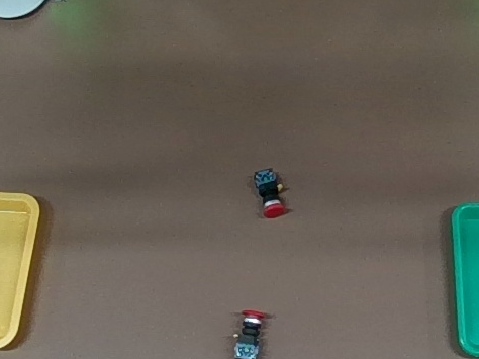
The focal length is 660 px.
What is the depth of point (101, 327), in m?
1.072
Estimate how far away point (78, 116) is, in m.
1.207
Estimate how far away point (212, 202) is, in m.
1.141
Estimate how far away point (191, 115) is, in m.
1.203
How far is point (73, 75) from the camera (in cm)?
123.6
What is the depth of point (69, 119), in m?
1.206
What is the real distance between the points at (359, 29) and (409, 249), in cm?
44.5
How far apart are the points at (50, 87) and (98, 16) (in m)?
0.174
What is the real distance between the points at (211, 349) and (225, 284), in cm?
10.8
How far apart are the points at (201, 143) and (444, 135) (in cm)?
43.4
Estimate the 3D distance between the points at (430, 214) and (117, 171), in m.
0.552
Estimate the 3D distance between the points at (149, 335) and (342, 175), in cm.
42.5
